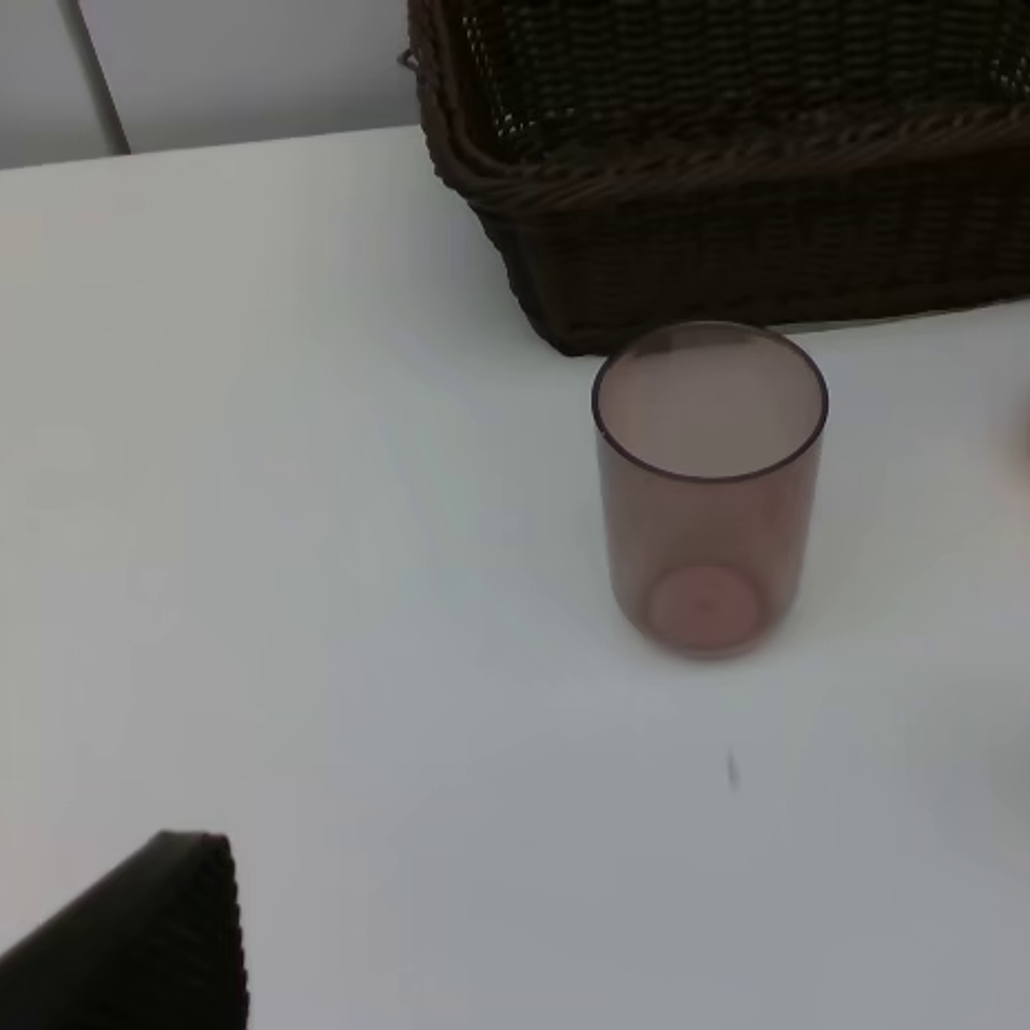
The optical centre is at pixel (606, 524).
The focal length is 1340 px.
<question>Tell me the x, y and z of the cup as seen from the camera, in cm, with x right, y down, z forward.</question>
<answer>(3.2, -3.7, 42.8)</answer>
